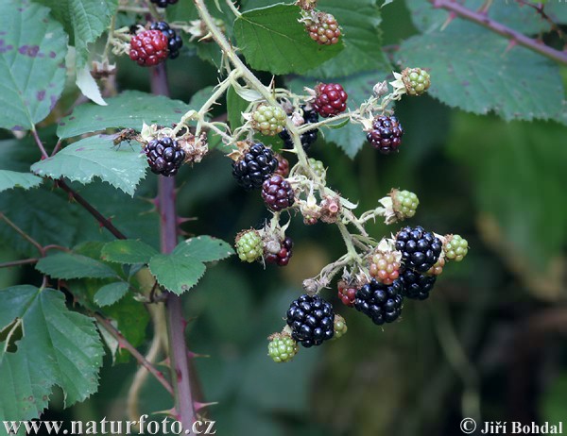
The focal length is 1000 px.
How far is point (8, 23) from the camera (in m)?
0.402
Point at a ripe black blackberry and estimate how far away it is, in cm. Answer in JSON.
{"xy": [311, 320], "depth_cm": 35.5}
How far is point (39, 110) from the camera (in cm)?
40.3
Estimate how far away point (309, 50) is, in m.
0.394
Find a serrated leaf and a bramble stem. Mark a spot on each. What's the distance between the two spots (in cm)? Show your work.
Serrated leaf: pixel (487, 74), depth ≈ 46.9 cm
Bramble stem: pixel (171, 296), depth ≈ 39.5 cm
Offset in the image plane ≈ 17.0 cm
Depth offset = 46.9 - 39.5 = 7.4 cm
Straight-line distance = √(offset in the image plane² + depth offset²) = √(17.0² + 7.4²) = 18.5 cm
